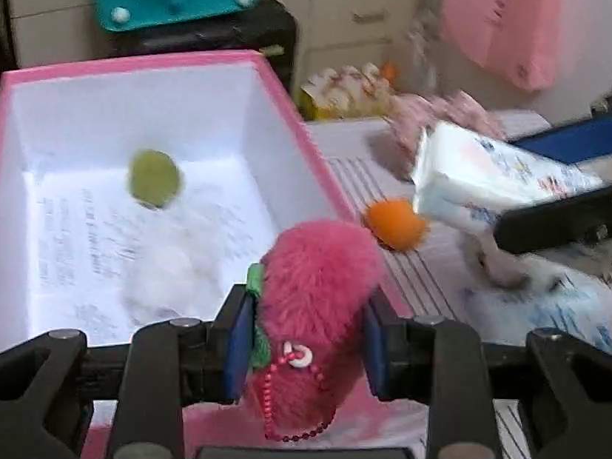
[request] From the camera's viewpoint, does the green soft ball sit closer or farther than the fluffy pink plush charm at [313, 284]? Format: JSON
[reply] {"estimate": "farther"}
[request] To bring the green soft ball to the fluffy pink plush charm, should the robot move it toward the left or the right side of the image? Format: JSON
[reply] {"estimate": "right"}
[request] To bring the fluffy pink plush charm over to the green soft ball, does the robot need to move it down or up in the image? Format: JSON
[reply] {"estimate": "up"}
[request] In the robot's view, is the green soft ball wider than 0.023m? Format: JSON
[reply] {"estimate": true}
